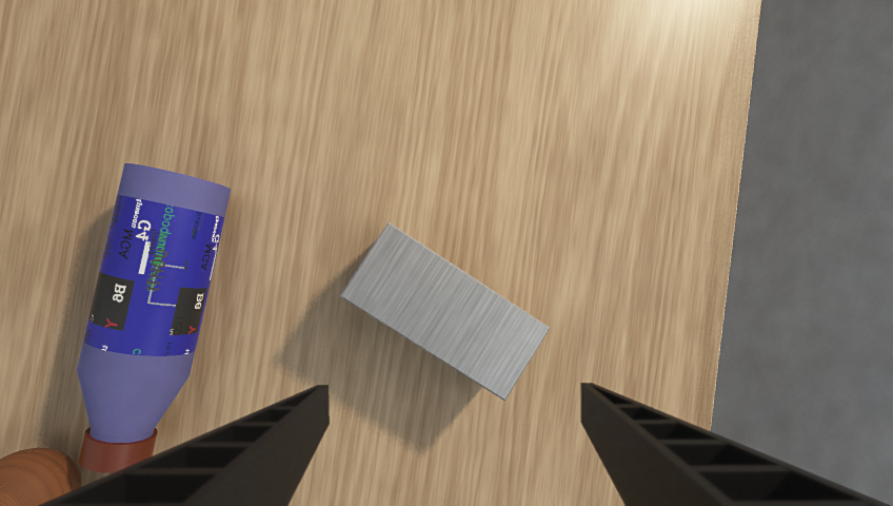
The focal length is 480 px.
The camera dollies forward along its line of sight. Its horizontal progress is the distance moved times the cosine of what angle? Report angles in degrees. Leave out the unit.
84
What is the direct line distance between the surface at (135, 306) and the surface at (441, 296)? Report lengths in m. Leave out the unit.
0.138
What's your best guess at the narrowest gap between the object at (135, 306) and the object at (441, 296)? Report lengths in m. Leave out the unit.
0.066
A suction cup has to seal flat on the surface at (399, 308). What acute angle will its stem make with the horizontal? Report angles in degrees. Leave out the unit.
90
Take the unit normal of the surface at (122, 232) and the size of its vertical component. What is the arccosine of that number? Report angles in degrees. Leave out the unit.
24
